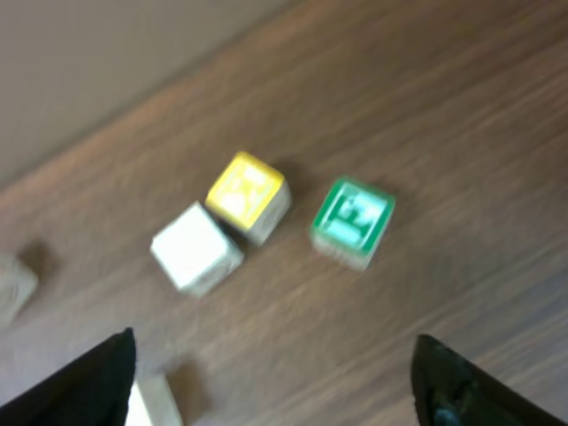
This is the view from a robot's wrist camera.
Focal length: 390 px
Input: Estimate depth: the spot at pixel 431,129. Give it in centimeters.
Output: 22.0 centimeters
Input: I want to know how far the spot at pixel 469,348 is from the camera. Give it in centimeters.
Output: 18.0 centimeters
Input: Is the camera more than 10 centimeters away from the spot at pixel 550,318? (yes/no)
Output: yes
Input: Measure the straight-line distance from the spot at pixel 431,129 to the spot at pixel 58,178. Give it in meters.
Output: 0.241 meters
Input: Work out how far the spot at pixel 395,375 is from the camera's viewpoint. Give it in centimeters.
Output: 18.2 centimeters
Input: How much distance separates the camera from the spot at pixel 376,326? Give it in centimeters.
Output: 19.0 centimeters
